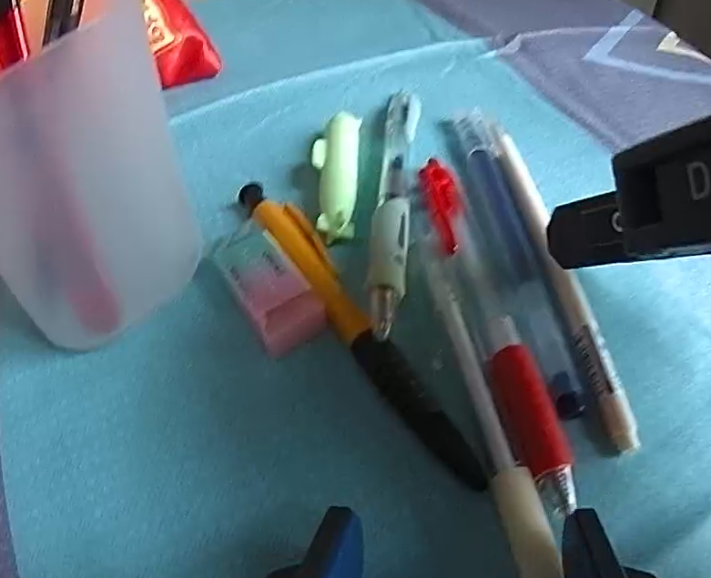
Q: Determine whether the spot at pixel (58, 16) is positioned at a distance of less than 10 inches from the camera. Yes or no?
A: Yes
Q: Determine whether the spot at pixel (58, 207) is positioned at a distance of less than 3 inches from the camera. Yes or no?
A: No
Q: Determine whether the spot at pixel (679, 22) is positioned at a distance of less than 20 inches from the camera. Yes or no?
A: No
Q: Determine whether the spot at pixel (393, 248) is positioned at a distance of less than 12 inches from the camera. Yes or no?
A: Yes
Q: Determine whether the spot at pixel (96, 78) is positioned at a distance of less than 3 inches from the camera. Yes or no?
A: No
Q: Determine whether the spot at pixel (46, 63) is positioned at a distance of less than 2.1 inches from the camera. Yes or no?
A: No
